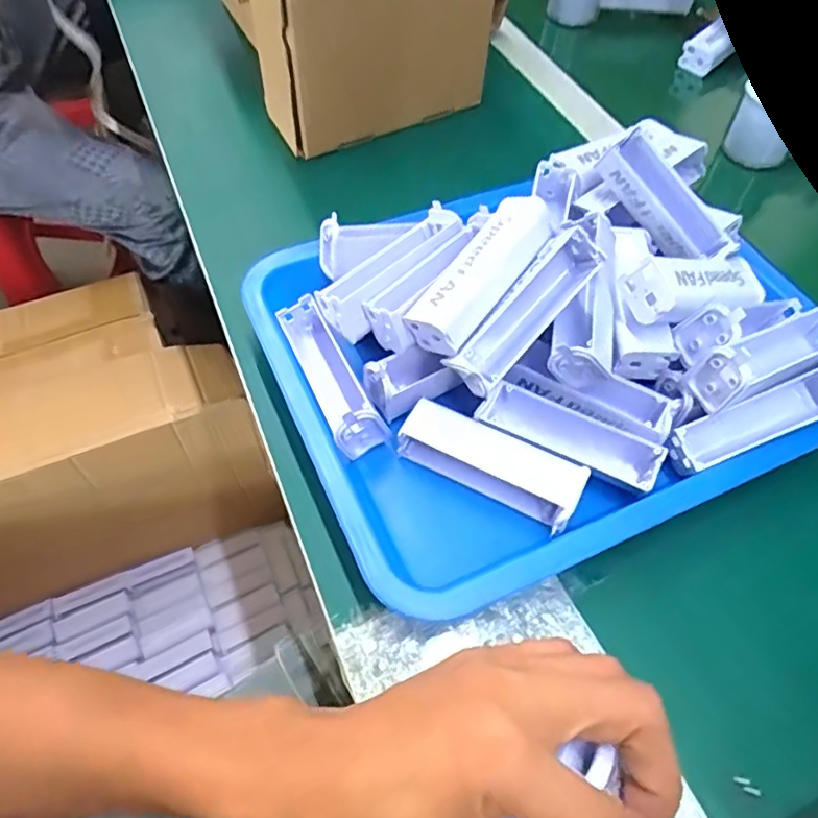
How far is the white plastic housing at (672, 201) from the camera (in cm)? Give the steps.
Opposite edges: (614, 144), (710, 257)
Real span ~ 9.4 cm
Span in pixels = sqrt((710 - 614)**2 + (257 - 144)**2) = 148 px
Focal length ~ 640 px
Distance = focal length * real span / span in pixels = 640 * 9.4 / 148 = 40.6 cm
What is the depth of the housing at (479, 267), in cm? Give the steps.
Opposite edges: (543, 201), (420, 346)
Real span ~ 10.7 cm
Span in pixels = sqrt((543 - 420)**2 + (346 - 201)**2) = 190 px
Distance = focal length * real span / span in pixels = 640 * 10.7 / 190 = 36.0 cm
